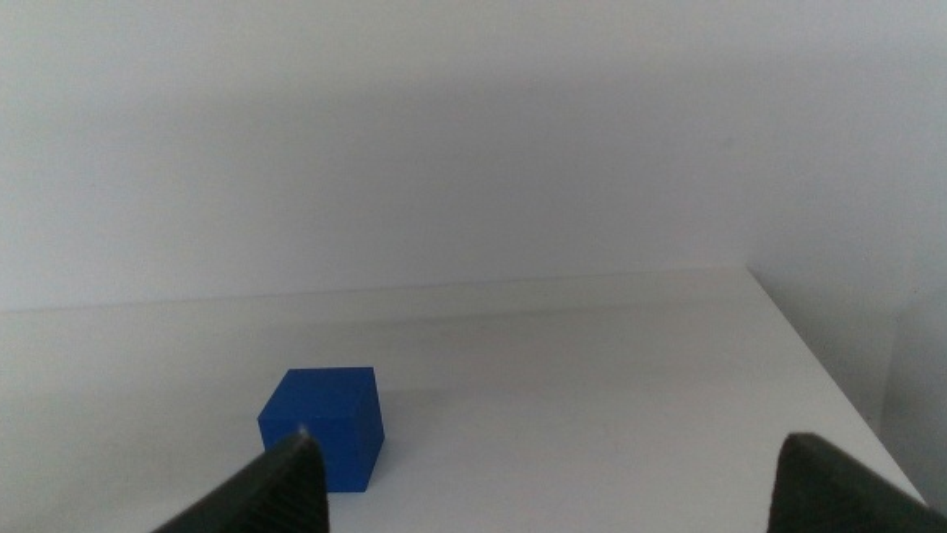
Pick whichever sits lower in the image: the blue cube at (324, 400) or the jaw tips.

the jaw tips

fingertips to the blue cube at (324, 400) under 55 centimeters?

yes

